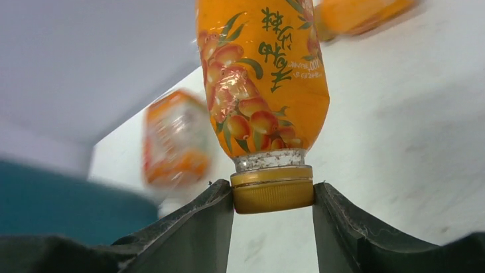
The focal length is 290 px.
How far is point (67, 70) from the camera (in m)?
0.55
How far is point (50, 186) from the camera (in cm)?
32.8
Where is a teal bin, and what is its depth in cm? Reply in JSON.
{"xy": [53, 203], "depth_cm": 31.7}
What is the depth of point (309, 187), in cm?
13.1
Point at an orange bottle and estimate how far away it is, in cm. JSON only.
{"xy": [264, 78], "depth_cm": 12.2}
